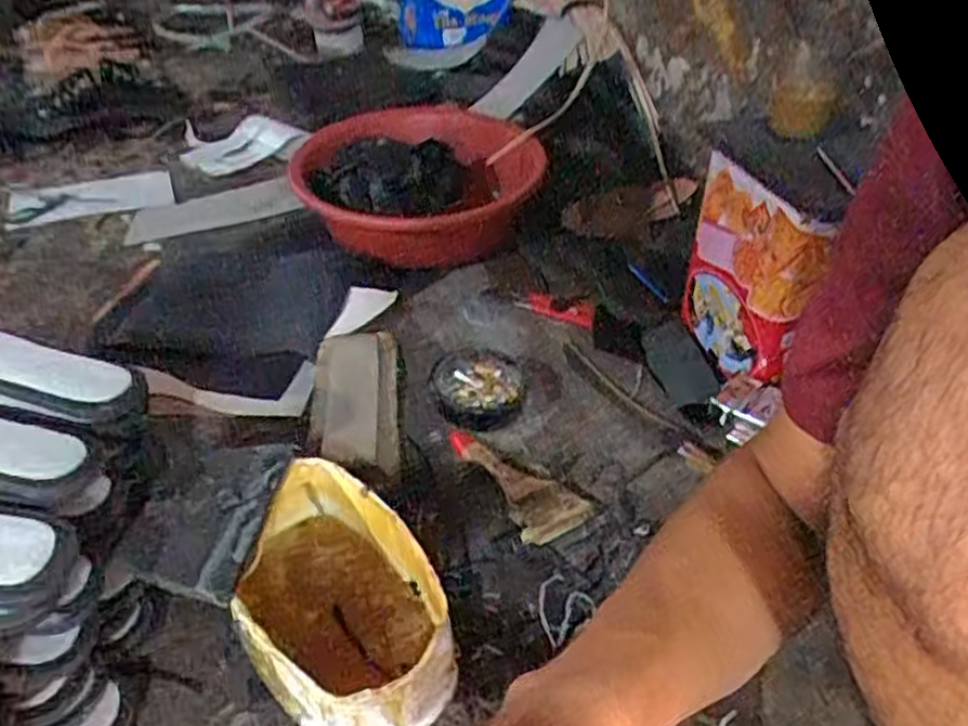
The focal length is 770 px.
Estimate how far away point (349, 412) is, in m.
0.776
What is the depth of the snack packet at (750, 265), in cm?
79.8
